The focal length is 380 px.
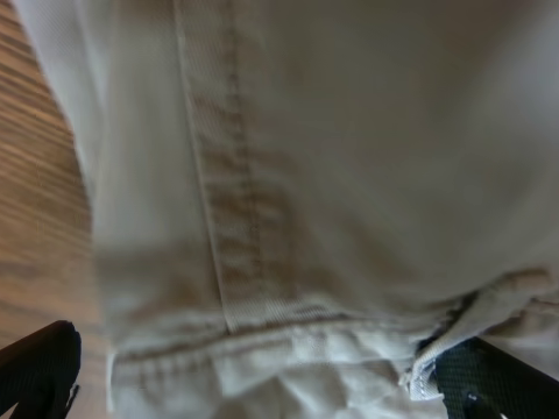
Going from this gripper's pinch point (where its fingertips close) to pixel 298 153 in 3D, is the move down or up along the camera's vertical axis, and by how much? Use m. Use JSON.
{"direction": "up", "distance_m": 0.047}

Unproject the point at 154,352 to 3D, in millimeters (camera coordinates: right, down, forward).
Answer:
(-37, 42, 110)

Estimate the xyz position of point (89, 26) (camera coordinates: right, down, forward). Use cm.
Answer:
(-4.1, -4.0, 8.0)

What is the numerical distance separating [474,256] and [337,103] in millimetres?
51

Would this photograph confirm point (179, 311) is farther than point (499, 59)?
Yes

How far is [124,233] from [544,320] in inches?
4.45

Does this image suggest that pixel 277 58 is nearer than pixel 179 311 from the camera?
Yes

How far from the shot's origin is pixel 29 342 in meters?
0.076

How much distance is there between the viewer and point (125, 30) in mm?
78

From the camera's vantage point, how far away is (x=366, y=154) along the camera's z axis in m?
0.088

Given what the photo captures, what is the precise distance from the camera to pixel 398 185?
0.090m

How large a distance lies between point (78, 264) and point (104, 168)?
0.129ft

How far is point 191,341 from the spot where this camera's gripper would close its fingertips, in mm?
24

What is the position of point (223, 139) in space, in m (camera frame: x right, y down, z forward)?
(-0.013, -0.016, 0.086)

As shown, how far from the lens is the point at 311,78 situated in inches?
3.19

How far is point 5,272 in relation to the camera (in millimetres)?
119

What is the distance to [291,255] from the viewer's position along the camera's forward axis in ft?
0.324

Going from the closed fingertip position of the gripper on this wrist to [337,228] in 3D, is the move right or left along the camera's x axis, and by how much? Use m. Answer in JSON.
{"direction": "right", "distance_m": 0.020}

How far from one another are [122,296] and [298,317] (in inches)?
1.95

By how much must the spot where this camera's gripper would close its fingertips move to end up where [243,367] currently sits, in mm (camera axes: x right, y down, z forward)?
(-5, 11, 13)

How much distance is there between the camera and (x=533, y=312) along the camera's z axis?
0.102 m

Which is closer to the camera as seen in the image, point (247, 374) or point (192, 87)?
point (192, 87)

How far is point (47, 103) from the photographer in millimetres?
91

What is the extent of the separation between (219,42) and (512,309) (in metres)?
0.097

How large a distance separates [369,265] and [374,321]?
1.7cm
